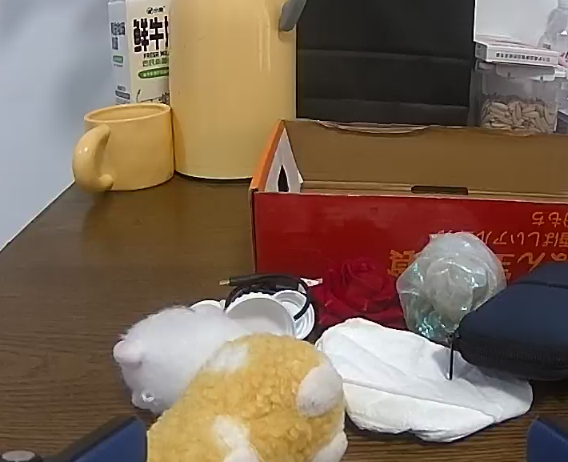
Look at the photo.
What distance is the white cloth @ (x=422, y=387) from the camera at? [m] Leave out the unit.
0.284
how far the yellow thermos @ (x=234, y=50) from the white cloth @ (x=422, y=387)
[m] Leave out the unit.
0.417
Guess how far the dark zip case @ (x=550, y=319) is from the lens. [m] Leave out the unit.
0.276
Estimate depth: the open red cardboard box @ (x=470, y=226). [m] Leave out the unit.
0.370
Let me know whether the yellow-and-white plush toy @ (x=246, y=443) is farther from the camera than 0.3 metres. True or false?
false
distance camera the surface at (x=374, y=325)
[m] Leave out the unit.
0.326
